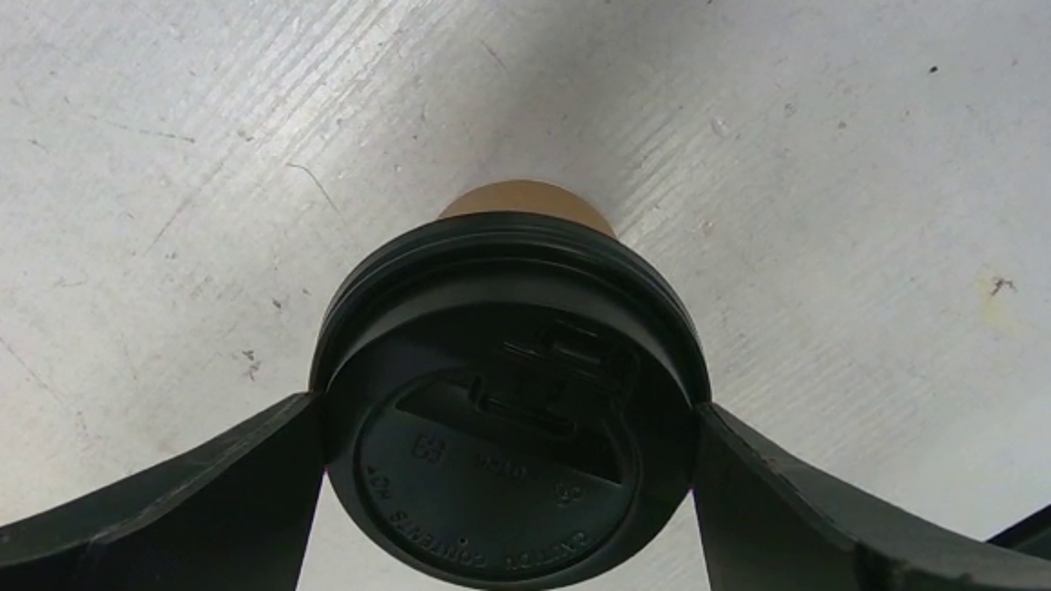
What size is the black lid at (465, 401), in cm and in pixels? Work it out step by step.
Real span ≈ 7.4 cm
Endpoints: (327, 401), (702, 401)
Span in the image = 702 - 327 = 375 px
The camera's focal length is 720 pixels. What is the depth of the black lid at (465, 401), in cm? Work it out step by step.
Distance from the camera = focal length * real span / span in the image = 720 * 7.4 / 375 = 14.2 cm
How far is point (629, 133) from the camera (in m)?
0.218
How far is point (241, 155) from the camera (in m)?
0.219
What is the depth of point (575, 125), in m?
0.217
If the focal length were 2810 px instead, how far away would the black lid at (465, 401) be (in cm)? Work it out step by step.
Distance from the camera = focal length * real span / span in the image = 2810 * 7.4 / 375 = 55.5 cm
